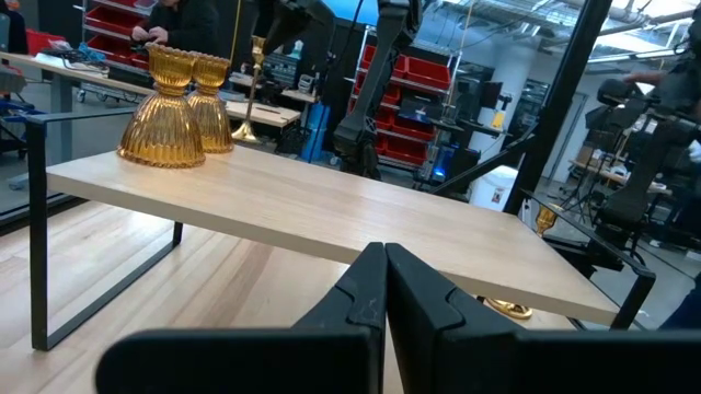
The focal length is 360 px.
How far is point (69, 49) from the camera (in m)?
2.201
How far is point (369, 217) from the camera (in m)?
0.294
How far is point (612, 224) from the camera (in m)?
0.776
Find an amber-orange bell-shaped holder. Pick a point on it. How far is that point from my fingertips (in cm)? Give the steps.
Where the fingertips would meet: at (386, 262), depth ≈ 11.0 cm
Amber-orange bell-shaped holder: at (161, 140), depth ≈ 28.5 cm
Ahead = object depth − fingertip depth = 28.5 − 11.0 = 17.5 cm
Right of the fingertips ≈ -16.5 cm
Down from the fingertips ≈ -6.7 cm
Straight-line distance = √(ahead² + right² + down²) = √(17.5² + (-16.5)² + (-6.7)²) = 25.0 cm
